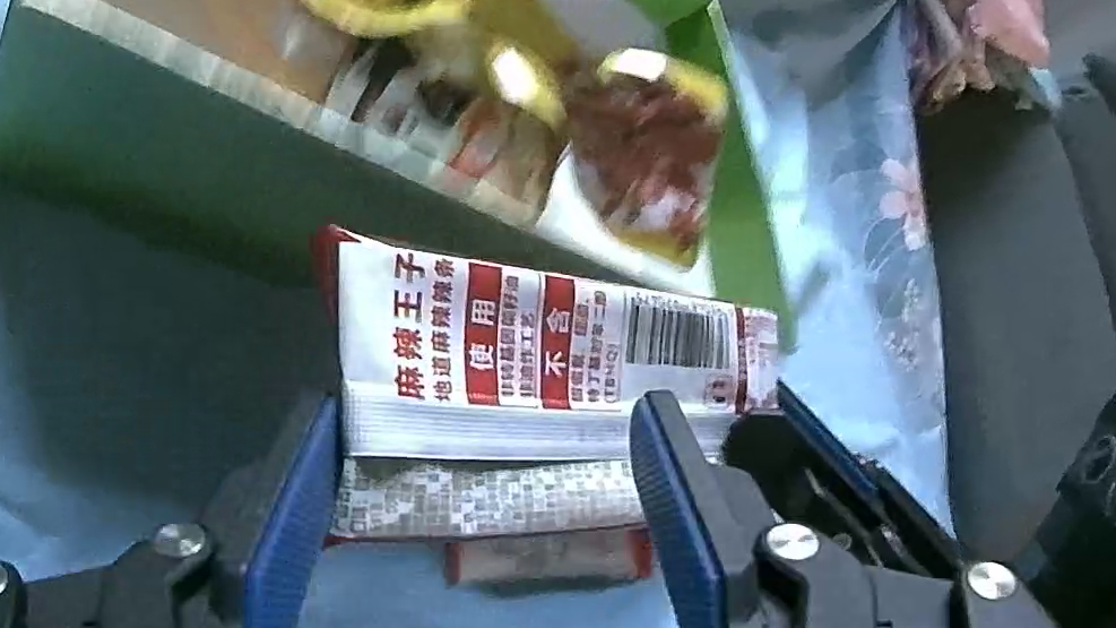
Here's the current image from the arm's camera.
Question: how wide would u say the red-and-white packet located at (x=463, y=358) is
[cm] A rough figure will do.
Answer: roughly 4 cm

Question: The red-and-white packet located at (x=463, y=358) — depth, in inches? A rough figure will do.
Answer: roughly 5 in

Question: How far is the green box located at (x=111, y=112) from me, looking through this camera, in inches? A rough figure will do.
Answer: roughly 5 in

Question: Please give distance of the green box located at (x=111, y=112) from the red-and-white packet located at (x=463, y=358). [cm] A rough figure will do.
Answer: roughly 9 cm

